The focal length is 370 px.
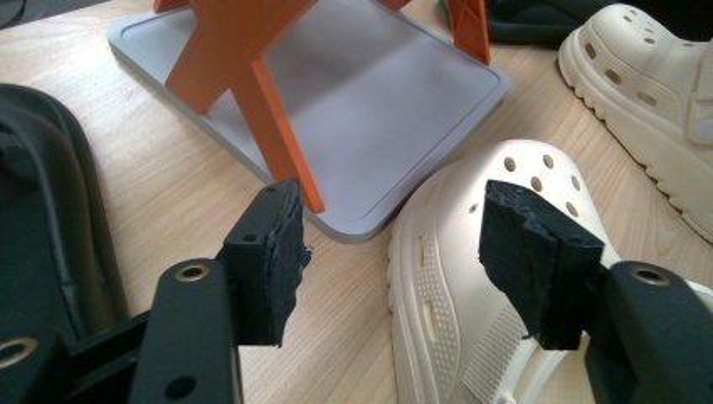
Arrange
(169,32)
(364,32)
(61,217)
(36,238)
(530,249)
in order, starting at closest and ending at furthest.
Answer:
(530,249) < (61,217) < (36,238) < (169,32) < (364,32)

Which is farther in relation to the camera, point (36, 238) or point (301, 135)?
point (301, 135)

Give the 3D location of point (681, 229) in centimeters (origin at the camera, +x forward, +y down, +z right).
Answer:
(28.9, 2.2, 26.0)

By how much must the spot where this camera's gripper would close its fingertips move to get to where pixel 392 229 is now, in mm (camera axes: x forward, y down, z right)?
(113, 15, 12)

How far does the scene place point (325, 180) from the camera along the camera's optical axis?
239mm

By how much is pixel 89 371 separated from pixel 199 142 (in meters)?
0.207

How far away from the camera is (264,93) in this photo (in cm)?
18.0

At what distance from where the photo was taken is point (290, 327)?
191 mm

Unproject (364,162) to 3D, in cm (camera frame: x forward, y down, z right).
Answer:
(25.5, -2.8, 0.5)

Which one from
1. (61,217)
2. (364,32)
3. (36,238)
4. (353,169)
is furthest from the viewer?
(364,32)

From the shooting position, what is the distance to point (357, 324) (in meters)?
0.199

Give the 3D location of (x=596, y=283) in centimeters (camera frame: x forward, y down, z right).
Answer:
(7.1, 1.6, 4.7)

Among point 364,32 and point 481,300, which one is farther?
point 364,32

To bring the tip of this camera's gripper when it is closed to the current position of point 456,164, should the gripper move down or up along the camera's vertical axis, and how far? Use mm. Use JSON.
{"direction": "up", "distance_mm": 25}

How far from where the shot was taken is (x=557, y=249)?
72 millimetres

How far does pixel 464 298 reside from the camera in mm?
154

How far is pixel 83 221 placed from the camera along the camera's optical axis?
0.150 metres

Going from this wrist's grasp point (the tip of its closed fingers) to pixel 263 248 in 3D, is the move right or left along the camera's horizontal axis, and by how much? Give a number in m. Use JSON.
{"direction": "left", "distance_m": 0.028}

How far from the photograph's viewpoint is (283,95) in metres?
0.276

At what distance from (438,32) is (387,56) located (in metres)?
0.073

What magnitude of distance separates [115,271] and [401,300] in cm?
14.9

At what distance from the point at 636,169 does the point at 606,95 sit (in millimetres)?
75

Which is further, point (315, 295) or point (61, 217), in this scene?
point (315, 295)

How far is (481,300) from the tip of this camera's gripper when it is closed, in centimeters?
6.7

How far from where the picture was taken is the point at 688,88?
0.934ft

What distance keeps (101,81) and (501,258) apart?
0.294 m

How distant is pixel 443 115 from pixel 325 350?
0.202 meters
